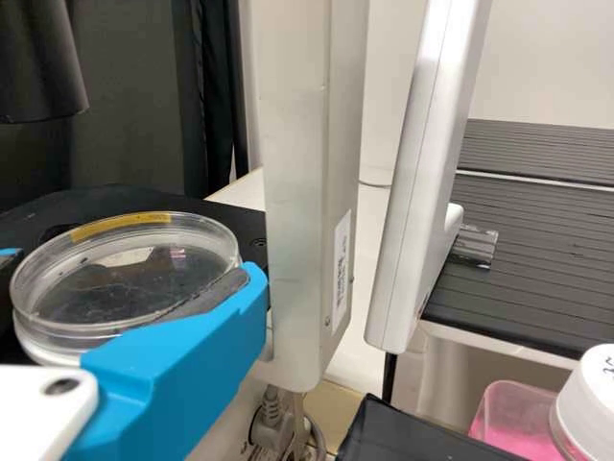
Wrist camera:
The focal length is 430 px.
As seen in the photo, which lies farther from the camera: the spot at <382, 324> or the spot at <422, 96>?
The spot at <382, 324>
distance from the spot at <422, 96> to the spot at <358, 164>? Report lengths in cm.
3.6 centimeters
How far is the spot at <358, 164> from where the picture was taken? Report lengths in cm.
16.1 centimeters
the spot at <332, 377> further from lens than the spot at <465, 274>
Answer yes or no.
Yes
